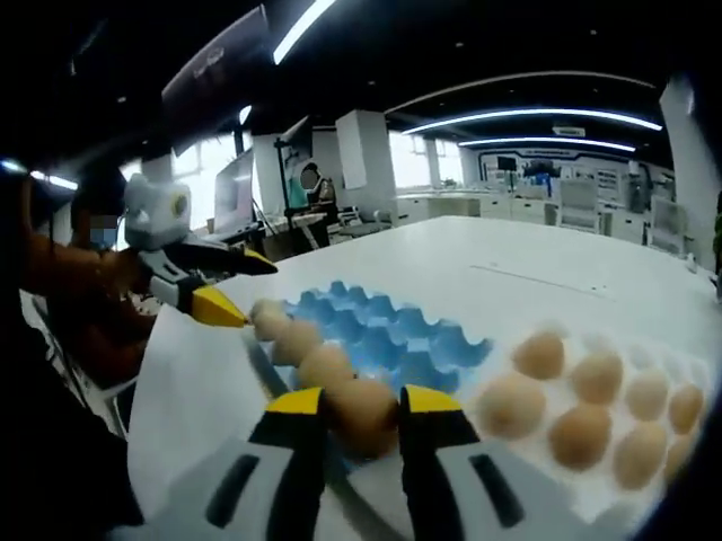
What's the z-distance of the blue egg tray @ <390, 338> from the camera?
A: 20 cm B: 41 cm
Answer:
A: 20 cm
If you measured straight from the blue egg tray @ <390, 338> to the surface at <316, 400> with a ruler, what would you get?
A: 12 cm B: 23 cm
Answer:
A: 12 cm
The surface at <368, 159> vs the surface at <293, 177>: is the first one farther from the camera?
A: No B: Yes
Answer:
B: Yes
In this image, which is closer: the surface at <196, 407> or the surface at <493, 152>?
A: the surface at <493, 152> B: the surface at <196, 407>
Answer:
B: the surface at <196, 407>
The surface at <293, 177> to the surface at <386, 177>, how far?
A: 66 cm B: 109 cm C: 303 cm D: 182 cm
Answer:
C: 303 cm
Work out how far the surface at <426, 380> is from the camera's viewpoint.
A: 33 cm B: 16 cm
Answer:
B: 16 cm
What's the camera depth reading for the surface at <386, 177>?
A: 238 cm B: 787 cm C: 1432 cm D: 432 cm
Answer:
D: 432 cm
